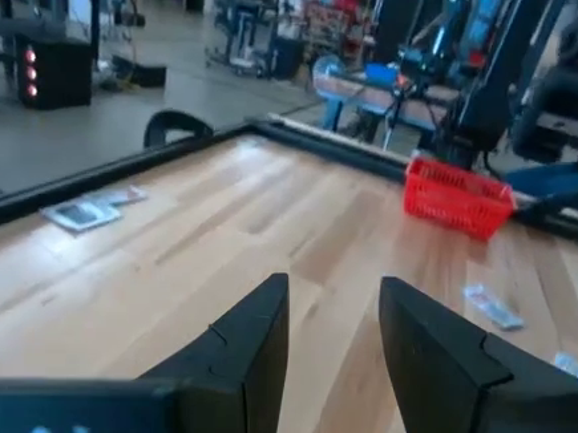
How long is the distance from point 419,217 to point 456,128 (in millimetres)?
164

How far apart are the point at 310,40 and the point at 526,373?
169.87 inches

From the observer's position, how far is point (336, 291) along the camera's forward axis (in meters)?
0.405

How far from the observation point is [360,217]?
1.875 feet

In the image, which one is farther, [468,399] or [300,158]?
[300,158]

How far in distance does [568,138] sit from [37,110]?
332.2 cm

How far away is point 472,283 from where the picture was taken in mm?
472

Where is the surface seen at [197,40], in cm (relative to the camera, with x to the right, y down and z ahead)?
(-104.3, -200.8, 497.4)

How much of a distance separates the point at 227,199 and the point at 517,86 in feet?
1.469

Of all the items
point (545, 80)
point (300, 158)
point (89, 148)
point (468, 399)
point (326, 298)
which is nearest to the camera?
point (468, 399)

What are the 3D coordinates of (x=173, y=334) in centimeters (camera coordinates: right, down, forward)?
(-8.5, 8.7, 31.8)

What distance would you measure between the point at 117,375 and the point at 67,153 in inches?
96.61

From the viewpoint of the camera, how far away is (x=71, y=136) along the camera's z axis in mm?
2673

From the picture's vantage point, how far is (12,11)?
3010 mm

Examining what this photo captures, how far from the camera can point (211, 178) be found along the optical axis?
1.925ft

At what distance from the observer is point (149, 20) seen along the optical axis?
4926 millimetres

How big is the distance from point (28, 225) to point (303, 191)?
33.4 centimetres

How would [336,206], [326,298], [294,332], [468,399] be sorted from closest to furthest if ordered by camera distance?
[468,399] → [294,332] → [326,298] → [336,206]

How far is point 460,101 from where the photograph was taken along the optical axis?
2.160 feet

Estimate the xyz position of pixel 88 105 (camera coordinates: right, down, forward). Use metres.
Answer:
(-1.491, -0.825, 3.256)

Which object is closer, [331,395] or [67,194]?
[331,395]

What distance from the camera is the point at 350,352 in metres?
0.333
